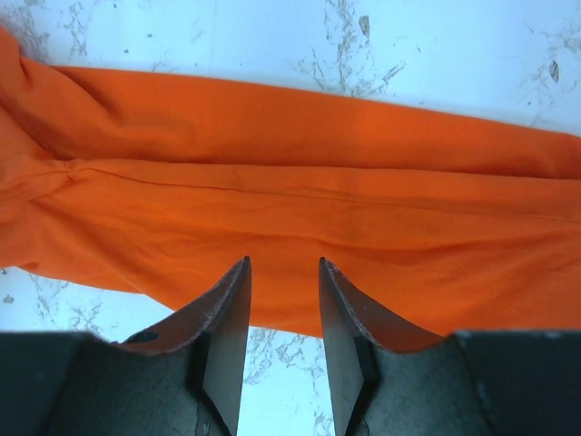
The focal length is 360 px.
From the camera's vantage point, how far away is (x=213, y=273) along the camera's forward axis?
25.9cm

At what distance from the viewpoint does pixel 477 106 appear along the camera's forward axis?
239mm

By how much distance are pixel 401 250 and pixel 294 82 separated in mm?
142

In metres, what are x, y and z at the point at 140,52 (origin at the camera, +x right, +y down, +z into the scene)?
(-0.117, -0.131, 0.277)

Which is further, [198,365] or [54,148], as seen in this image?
[54,148]

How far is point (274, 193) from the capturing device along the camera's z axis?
23.6 cm

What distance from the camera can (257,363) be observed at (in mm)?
273

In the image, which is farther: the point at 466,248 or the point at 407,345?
the point at 466,248

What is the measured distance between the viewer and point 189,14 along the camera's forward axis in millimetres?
269

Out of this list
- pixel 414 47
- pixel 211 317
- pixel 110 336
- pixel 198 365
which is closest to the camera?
pixel 198 365

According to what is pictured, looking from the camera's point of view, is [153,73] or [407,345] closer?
[407,345]

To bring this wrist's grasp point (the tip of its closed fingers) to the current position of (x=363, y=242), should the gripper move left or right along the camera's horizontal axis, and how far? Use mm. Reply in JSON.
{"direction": "right", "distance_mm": 52}

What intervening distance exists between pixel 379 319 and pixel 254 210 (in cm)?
16.4

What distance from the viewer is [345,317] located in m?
0.09

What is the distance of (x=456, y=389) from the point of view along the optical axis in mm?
35

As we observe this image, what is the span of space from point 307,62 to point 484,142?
0.13 meters

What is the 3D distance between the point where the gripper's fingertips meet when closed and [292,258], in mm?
101

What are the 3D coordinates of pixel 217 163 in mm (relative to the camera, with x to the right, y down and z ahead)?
(-53, -41, 262)

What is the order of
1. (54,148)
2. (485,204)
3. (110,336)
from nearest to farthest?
(485,204)
(54,148)
(110,336)

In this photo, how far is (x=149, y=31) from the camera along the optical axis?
27.5 cm

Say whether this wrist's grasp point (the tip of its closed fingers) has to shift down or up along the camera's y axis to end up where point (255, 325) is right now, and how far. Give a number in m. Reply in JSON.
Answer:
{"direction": "down", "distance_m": 0.058}

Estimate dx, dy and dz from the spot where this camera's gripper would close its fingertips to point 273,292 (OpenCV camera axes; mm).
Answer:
(-9, 32, 107)

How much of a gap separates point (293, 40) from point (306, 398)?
0.27m

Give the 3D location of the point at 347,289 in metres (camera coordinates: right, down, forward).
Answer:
(0.018, 0.022, 0.109)

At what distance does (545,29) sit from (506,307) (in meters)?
0.18

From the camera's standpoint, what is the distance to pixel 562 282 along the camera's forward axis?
219mm

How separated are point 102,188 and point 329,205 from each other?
0.539 feet
